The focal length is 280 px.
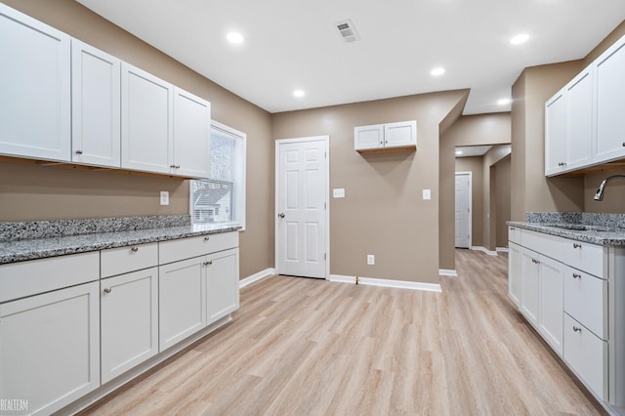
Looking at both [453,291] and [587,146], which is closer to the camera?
[587,146]

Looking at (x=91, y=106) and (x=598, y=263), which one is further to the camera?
(x=91, y=106)

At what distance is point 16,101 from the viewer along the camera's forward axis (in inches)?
59.9

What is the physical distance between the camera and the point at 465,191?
24.7 feet

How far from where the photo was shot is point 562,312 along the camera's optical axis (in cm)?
192

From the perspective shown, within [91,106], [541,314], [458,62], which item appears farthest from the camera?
[458,62]

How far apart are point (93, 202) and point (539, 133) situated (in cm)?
437

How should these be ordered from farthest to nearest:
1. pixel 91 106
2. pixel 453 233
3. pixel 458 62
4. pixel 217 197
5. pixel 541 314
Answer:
pixel 453 233
pixel 217 197
pixel 458 62
pixel 541 314
pixel 91 106

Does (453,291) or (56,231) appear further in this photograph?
(453,291)

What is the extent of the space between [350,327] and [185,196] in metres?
2.17

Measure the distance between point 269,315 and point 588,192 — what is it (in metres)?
3.51

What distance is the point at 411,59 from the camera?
295cm

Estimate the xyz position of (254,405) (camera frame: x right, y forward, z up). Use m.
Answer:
(-0.33, 1.61, -1.14)

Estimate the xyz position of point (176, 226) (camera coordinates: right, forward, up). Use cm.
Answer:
(-139, 284, -18)

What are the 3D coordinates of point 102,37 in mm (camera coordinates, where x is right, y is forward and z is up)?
(-1717, 2271, 1390)

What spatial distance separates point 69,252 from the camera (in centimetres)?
144

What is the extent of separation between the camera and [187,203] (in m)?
3.03

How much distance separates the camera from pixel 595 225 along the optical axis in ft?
8.83

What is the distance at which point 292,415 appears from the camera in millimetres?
1531

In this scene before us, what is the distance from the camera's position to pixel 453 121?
4488 millimetres

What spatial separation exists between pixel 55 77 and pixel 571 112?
3987 millimetres

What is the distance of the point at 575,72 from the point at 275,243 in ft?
14.1

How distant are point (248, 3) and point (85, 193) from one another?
192cm
